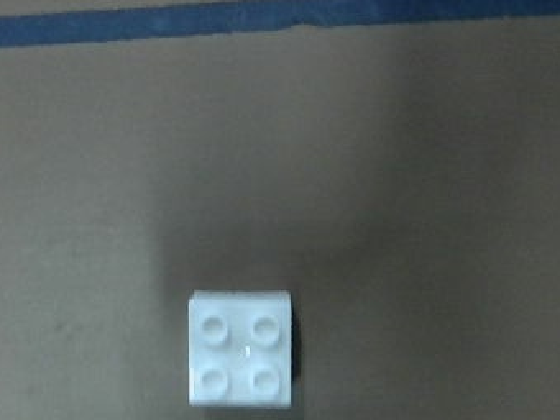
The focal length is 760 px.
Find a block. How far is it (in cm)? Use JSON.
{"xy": [237, 330], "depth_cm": 23.6}
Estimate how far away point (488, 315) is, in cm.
24.8
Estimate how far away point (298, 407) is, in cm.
25.6
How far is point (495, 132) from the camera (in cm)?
24.3
